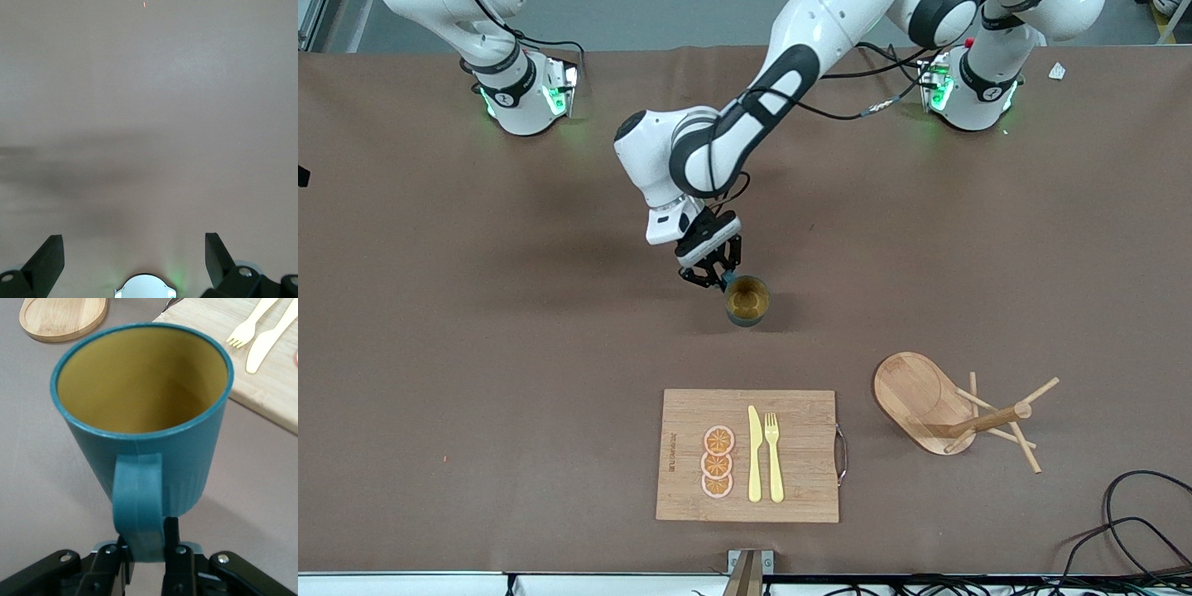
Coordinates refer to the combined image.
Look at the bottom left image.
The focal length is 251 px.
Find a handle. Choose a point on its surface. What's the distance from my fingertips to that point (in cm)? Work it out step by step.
Where the fingertips would meet: pixel (151, 541), depth ≈ 16.4 cm
Handle: pixel (138, 503), depth ≈ 8.8 cm
Forward = object depth - fingertip depth = 8.8 - 16.4 = -7.6 cm
Right of the fingertips ≈ 0.0 cm
Down from the fingertips ≈ -4.2 cm
Straight-line distance = sqrt(forward^2 + right^2 + down^2) = sqrt((-7.6)^2 + 0.0^2 + (-4.2)^2) = 8.7 cm
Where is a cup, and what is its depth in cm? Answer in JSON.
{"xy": [143, 413], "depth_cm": 17.7}
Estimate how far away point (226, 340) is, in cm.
32.7
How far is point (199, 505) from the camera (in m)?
0.245
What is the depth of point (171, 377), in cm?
15.2
